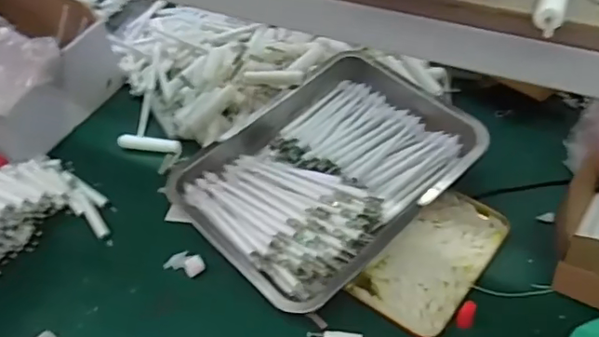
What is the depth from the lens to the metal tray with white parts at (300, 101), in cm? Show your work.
Edge pixels: (229, 262), (416, 86)
Actual size across the line of sight ≈ 33.2 cm
Size in pixels = √((416 - 229)² + (262 - 86)²) = 257 px
Focal length ≈ 560 px
Distance = focal length · actual size / size in pixels = 560 · 33.2 / 257 = 72.3 cm
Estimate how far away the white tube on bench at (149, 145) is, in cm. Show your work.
Edge pixels: (117, 140), (181, 148)
Actual size across the line of sight ≈ 9.5 cm
Size in pixels = √((181 - 117)² + (148 - 140)²) = 64 px
Distance = focal length · actual size / size in pixels = 560 · 9.5 / 64 = 83.1 cm
